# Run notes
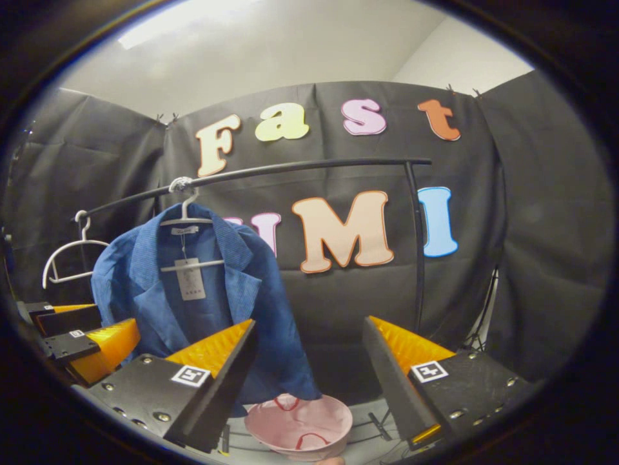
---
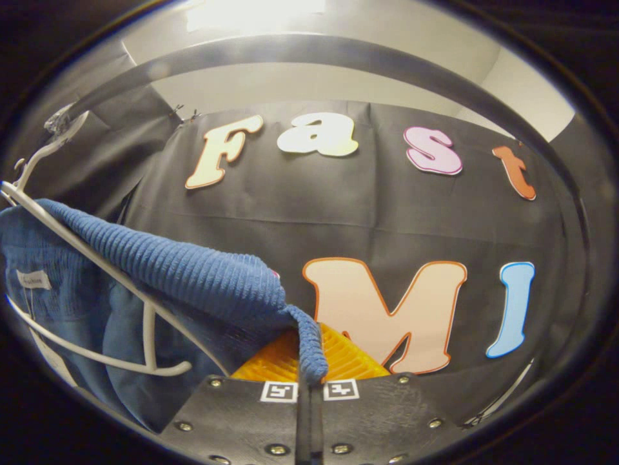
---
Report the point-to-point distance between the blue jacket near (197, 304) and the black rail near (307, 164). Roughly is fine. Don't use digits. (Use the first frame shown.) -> fifteen inches
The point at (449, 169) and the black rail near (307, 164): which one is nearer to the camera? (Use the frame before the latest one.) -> the black rail near (307, 164)
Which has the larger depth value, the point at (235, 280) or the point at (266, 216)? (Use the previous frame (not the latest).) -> the point at (266, 216)
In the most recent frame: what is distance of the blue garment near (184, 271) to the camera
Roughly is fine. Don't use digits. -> four inches
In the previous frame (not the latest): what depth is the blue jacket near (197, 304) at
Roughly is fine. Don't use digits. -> fourteen inches
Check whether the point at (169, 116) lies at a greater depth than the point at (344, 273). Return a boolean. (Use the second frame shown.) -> true
